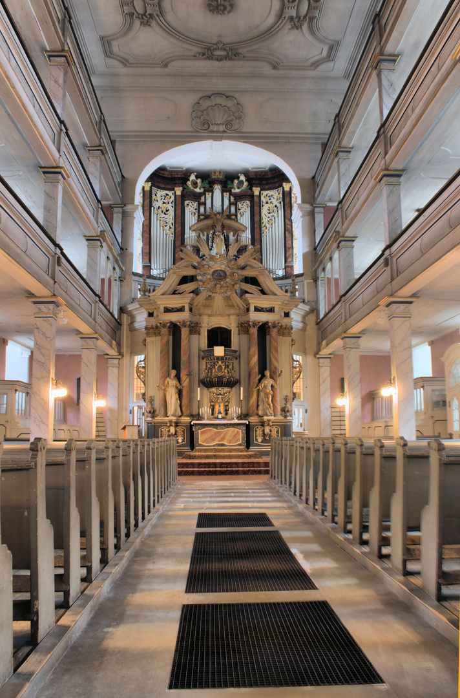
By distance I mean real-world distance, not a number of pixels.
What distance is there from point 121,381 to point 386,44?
40.0ft

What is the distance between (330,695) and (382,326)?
12.4 meters

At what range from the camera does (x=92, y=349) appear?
14.1 m

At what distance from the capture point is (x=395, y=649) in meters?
2.51

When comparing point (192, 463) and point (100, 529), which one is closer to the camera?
point (100, 529)

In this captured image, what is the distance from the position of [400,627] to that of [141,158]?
1791 cm

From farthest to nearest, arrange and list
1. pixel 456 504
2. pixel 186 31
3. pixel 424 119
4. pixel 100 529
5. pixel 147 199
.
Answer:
1. pixel 147 199
2. pixel 186 31
3. pixel 424 119
4. pixel 100 529
5. pixel 456 504

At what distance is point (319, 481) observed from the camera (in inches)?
219

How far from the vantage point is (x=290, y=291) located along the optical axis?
16.5 metres

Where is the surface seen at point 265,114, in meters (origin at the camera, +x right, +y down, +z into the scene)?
(1.24, -8.28, 18.08)

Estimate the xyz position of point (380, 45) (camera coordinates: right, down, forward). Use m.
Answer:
(3.20, -6.44, 10.88)

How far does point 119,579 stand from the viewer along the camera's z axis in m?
3.63

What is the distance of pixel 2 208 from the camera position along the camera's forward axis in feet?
24.6

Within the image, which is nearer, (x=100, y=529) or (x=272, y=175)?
(x=100, y=529)

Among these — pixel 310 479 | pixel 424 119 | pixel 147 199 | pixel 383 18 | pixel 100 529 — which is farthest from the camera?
pixel 147 199

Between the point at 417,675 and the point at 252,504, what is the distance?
4.91 meters

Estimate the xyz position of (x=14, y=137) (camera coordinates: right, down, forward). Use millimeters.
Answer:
(-4366, -4287, 10391)

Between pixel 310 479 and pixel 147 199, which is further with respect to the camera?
pixel 147 199

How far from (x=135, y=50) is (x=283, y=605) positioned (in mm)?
17320

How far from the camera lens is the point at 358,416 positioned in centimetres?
1357

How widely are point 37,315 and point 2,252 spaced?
97.4 inches

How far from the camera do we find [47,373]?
32.3 ft

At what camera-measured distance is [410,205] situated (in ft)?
46.7
